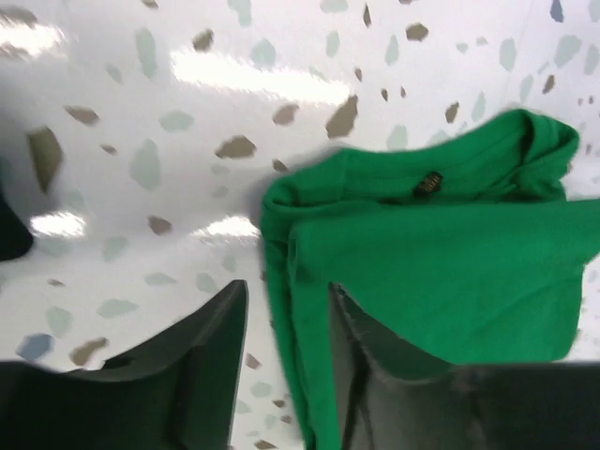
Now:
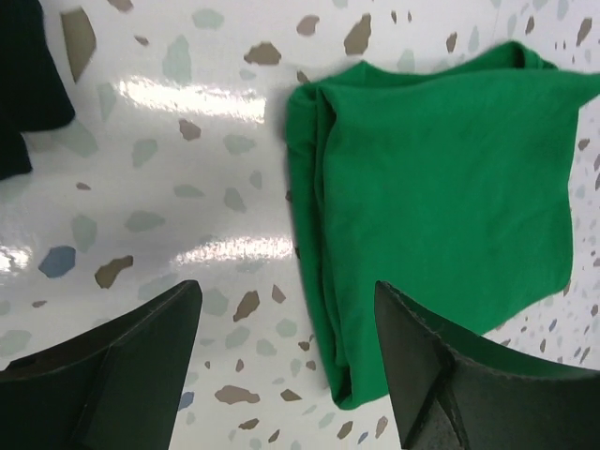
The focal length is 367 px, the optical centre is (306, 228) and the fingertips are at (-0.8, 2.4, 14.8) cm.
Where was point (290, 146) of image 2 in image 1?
[264, 236]
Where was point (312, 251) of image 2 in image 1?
[286, 328]
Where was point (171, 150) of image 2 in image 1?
[141, 244]
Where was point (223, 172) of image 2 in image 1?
[195, 259]
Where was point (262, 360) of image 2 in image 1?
[237, 416]
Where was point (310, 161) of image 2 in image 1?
[282, 257]
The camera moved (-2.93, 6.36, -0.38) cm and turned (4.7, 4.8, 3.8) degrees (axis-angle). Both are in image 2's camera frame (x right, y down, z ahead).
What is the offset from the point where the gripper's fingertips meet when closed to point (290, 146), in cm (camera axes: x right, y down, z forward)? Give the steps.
In image 1: (264, 236)
Lens distortion: small
Corrected for the turn = (264, 236) rotated by (-4.7, -4.8, -3.8) degrees = (234, 270)
Shift in y = 270 − 146 = 124 px
Pixels from centre = 270 − 228 = 42 px
Depth = (focal length × move down − pixels from centre × move ahead) / shift = (367 × 6.36 − 42 × (-0.38)) / 124 = (2334.12 − (-15.96)) / 124 = 2350.08 / 124 = 19.0 cm
Right of the camera = (x − centre x) × depth / focal length = (290 − 306) × 19.0 / 367 = -0.8 cm
Down from the camera = (y − centre y) × depth / focal length = (146 − 228) × 19.0 / 367 = -4.2 cm
From the fingertips = (right, down, depth) − fingertips = (-0.8, -4.2, 19.0) − (-0.8, 2.4, 14.8) = (0.0, -6.6, 4.2) cm
Between the fingers? no
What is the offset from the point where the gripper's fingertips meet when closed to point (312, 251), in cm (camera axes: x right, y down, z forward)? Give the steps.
In image 1: (286, 328)
Lens distortion: small
Corrected for the turn = (286, 328) rotated by (-4.7, -4.8, -3.8) degrees = (262, 364)
Shift in y = 364 − 251 = 113 px
Pixels from centre = 364 − 228 = 136 px
Depth = (focal length × move down − pixels from centre × move ahead) / shift = (367 × 6.36 − 136 × (-0.38)) / 113 = (2334.12 − (-51.68)) / 113 = 2385.8 / 113 = 21.1 cm
Right of the camera = (x − centre x) × depth / focal length = (312 − 306) × 21.1 / 367 = 0.3 cm
Down from the camera = (y − centre y) × depth / focal length = (251 − 228) × 21.1 / 367 = 1.3 cm
From the fingertips = (right, down, depth) − fingertips = (0.3, 1.3, 21.1) − (-0.8, 2.4, 14.8) = (1.1, -1.1, 6.3) cm
Between the fingers? no
